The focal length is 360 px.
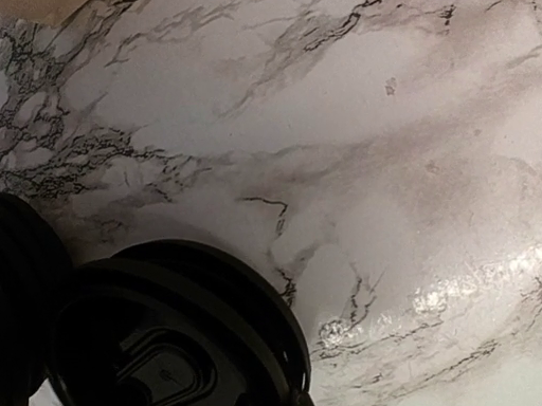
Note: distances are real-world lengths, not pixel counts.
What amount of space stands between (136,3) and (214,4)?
33 millimetres

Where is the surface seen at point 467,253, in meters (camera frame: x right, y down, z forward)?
(0.066, 0.016, 0.106)

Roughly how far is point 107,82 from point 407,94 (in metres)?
0.107

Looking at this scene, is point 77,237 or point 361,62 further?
point 77,237

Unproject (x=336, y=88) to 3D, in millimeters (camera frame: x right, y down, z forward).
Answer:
(20, -36, 106)

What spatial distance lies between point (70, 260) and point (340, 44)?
0.437 feet

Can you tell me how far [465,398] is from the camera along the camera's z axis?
11.5 cm

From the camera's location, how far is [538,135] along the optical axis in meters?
0.094

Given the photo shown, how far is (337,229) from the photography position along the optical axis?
115 millimetres

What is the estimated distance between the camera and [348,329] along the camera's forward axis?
0.394 feet

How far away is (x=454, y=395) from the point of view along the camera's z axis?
0.116m

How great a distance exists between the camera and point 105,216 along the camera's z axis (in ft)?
0.438

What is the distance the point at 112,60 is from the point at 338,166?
9.3 cm

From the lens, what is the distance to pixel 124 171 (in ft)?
0.419

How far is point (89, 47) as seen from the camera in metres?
0.122

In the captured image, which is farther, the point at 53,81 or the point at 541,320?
the point at 53,81
